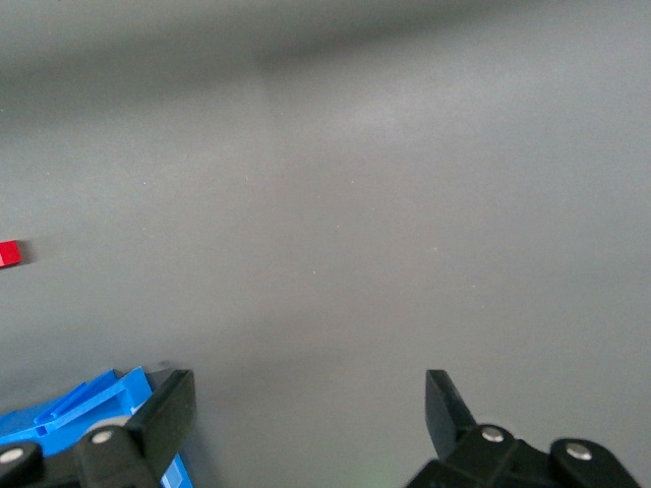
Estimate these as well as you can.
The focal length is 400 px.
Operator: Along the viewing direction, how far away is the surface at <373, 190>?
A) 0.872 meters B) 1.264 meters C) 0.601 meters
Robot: C
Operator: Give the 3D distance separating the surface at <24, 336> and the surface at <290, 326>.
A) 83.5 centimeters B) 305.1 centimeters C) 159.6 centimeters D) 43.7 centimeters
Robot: D
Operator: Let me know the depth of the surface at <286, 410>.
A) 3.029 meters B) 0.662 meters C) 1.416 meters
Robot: B
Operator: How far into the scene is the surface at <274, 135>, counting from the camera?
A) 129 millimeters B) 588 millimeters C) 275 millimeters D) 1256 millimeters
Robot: B
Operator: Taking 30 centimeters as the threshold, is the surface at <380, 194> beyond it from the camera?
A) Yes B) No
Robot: A
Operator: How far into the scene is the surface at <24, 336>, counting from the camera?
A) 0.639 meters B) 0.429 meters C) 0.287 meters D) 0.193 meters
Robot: A
